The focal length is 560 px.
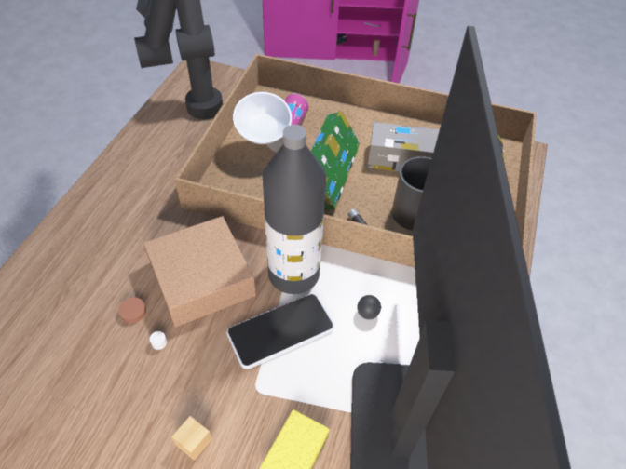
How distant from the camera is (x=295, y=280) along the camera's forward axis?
89.1 centimetres

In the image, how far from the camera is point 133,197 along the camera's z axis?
1.04 meters

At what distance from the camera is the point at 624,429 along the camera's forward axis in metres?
1.59

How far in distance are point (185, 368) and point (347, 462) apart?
0.27 meters

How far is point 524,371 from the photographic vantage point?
14.45 inches

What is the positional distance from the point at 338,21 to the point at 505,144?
5.519 ft

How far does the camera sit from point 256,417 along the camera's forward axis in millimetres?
794

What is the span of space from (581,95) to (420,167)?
1.95 meters

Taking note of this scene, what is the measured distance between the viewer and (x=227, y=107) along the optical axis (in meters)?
1.12

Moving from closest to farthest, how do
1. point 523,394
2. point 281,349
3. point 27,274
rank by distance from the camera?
1. point 523,394
2. point 281,349
3. point 27,274

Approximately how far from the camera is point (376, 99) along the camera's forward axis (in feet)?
3.95

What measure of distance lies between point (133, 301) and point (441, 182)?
20.48 inches

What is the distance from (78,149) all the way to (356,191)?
5.147 ft

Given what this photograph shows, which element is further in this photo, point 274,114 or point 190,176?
point 274,114

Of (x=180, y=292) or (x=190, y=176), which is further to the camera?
(x=190, y=176)

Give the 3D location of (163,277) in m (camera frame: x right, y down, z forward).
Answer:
(-0.231, 0.067, 0.870)

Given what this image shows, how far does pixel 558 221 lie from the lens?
2.08 m

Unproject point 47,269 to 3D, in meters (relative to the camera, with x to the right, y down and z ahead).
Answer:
(-0.442, 0.058, 0.940)

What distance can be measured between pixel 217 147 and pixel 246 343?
1.444ft

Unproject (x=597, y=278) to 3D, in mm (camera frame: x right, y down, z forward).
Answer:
(982, 153, 1916)

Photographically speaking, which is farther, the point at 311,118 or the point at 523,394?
the point at 311,118

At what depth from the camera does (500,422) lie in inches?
16.04

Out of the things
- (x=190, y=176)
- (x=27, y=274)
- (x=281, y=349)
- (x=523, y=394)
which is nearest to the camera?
(x=523, y=394)
